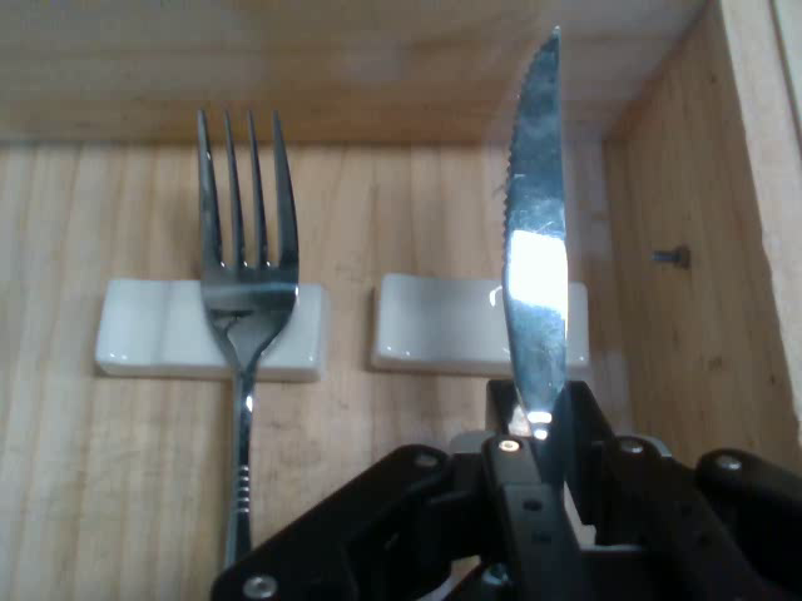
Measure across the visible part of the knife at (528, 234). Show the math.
Real span ≈ 1.3 cm
Endpoints: (505, 234), (564, 234)
Span in the image = 564 − 505 = 59 px
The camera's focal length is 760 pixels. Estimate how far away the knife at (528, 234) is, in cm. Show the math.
Depth = focal length × real span / span in the image = 760 × 1.3 / 59 = 16.7 cm
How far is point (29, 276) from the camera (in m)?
0.280
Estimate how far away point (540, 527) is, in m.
0.108
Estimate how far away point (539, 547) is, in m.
0.103
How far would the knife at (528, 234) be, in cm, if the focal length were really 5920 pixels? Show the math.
Depth = focal length × real span / span in the image = 5920 × 1.3 / 59 = 130.4 cm
